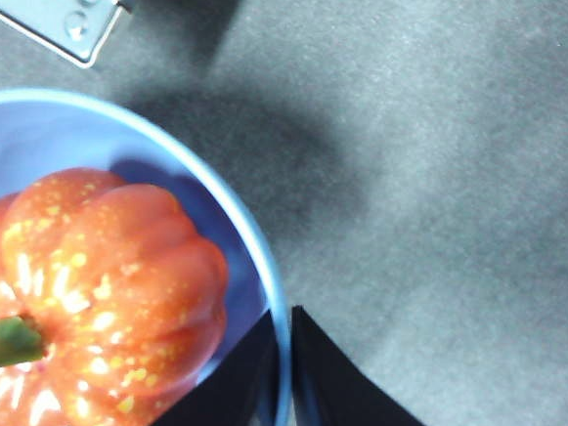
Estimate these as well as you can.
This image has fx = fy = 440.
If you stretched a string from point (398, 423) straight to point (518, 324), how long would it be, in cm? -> Looks like 9.4 cm.
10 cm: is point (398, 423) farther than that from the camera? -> no
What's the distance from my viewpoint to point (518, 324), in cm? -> Estimated at 14.4 cm.
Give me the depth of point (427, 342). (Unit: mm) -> I'd estimate 150 mm.
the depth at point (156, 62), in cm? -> Around 16.1 cm.
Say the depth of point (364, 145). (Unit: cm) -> Point (364, 145) sits about 14.8 cm away.
